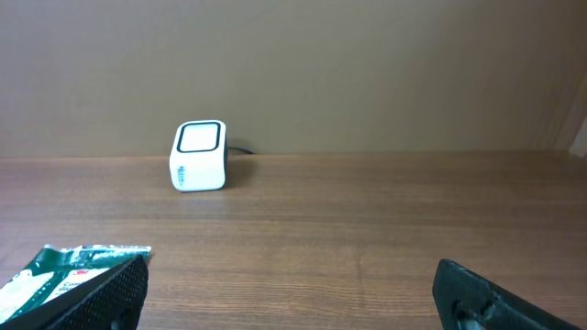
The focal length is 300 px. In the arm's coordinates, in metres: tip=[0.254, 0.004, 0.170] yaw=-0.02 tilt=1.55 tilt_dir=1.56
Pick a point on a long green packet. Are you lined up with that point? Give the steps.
Long green packet: at (61, 267)
Where the gripper would land, going straight down: below the image
Error right in the image ≈ -0.279 m
Error up in the image ≈ 0.188 m
Image right, in the arm's axes = (cos(yaw), sin(yaw)) = (cos(-0.02), sin(-0.02)) = (1.000, -0.020)
Image up, in the arm's axes = (-sin(yaw), cos(yaw)) = (0.020, 1.000)
Move = error right · image right + error up · image up = -0.279 · (1.000, -0.020) + 0.188 · (0.020, 1.000) = (-0.275, 0.194) m
Goal = tip + move = (0.254, 0.004) + (-0.275, 0.194) = (-0.021, 0.198) m
Length of the move = √((-0.275)² + 0.194²) = 0.337 m
Lined up (within 0.02 m)? 0.337 ≥ 0.02, so no
